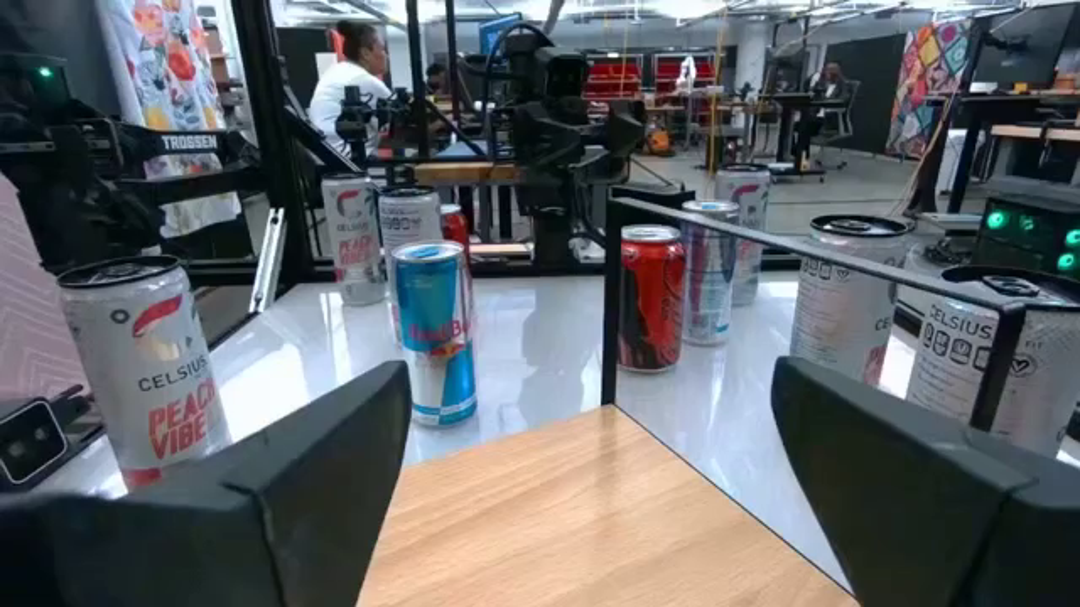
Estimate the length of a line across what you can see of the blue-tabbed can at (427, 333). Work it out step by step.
True size ≈ 5.0 cm
Edge pixels: (400, 337), (471, 328)
Size in the image = sqrt((471 - 400)^2 + (337 - 328)^2) = 72 px
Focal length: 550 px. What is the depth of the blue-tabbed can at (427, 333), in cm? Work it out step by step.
Depth = focal length * true size / size in the image = 550 * 5.0 / 72 = 38.2 cm
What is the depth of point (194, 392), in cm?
30.0
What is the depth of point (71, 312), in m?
0.274
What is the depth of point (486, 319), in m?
0.617
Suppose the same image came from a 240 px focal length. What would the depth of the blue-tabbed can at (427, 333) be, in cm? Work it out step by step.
Depth = focal length * true size / size in the image = 240 * 5.0 / 72 = 16.7 cm
